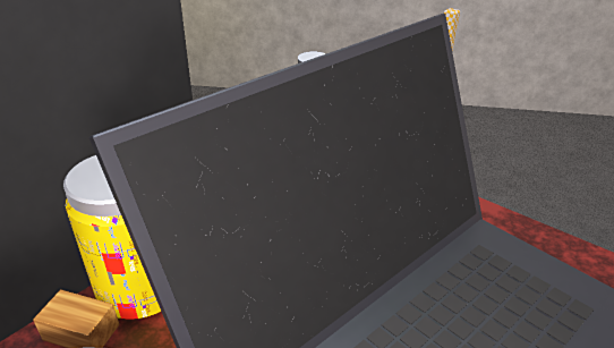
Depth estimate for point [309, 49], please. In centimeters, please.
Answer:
It's about 263.0 centimetres away.
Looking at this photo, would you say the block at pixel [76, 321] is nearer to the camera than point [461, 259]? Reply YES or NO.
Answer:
YES
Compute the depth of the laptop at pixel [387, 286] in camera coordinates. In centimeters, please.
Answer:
It's 44.8 centimetres away.
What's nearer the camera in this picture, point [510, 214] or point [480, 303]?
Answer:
Looks like point [480, 303].
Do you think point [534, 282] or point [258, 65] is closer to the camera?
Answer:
Point [534, 282], I think.
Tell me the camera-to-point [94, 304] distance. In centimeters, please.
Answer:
Its depth is about 40.6 centimetres.
